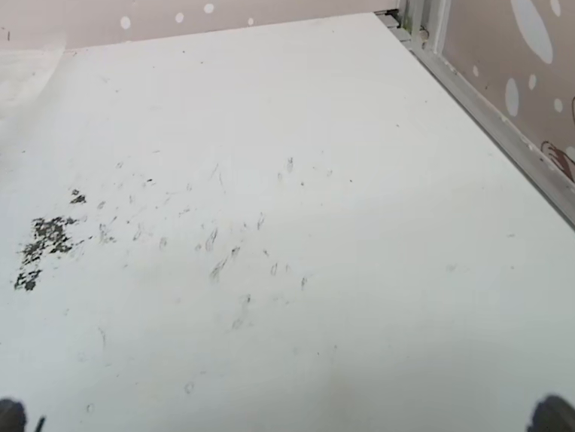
<question>What's the difference between how far pixel x=198, y=151 is and how far pixel x=519, y=362 is from the camera? Answer in centimetres. Number only.</question>
<answer>9.6</answer>
<question>Which is closer to where the photo was taken from, pixel x=240, y=364 or pixel x=562, y=268?</question>
<answer>pixel x=240, y=364</answer>
<question>camera to pixel x=267, y=357 distance pls
Answer in centimetres. Number only.</question>
<answer>23.7</answer>
<question>Where along the depth axis is pixel x=531, y=259, counting from the camera? Answer in centimetres. Number only.</question>
<answer>27.5</answer>
<question>Estimate depth: pixel x=41, y=193. Answer in centimetres. Number only.</question>
<answer>30.5</answer>
